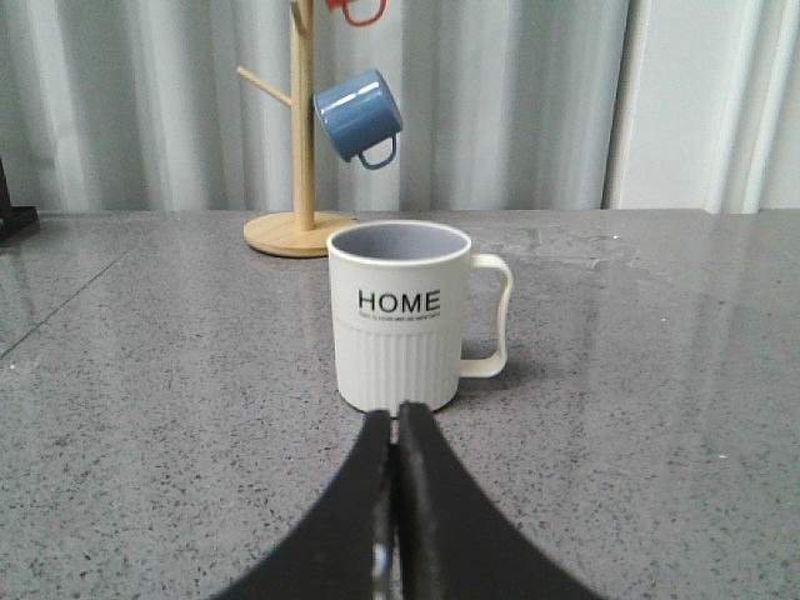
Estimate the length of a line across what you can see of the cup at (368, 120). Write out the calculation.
Actual size ≈ 6.9 cm
Opposite edges: (330, 139), (396, 108)
Apparent size = √((396 - 330)² + (139 - 108)²) = 73 px
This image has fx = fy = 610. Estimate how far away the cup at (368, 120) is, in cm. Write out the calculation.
Distance from the camera = focal length × actual size / apparent size = 610 × 6.9 / 73 = 57.7 cm
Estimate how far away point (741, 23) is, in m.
0.706
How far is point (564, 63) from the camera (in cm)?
74.9
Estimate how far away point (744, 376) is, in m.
0.406
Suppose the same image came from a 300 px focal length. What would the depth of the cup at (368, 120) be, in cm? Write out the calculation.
Distance from the camera = focal length × actual size / apparent size = 300 × 6.9 / 73 = 28.4 cm
